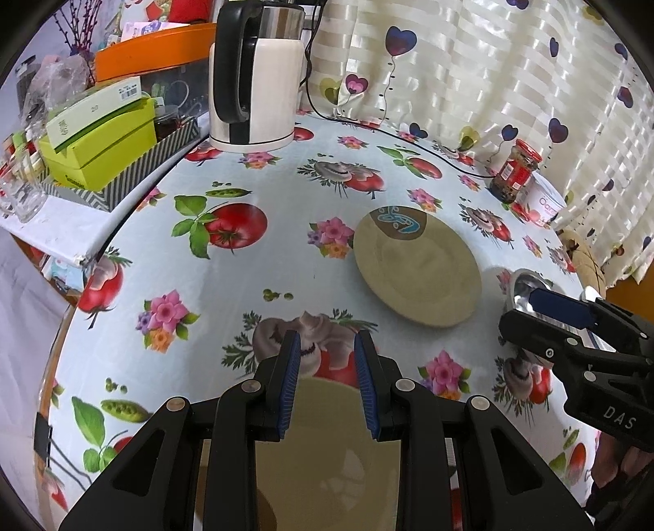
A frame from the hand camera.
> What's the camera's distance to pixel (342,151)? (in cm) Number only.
37.4
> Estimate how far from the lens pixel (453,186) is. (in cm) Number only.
38.5
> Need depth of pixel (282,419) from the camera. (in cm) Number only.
6.7
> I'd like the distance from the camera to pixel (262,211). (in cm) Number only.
26.1
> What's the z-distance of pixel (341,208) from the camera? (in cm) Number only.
28.4
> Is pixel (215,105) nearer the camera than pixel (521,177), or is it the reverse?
pixel (215,105)
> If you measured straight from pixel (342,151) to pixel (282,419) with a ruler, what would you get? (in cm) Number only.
39.5
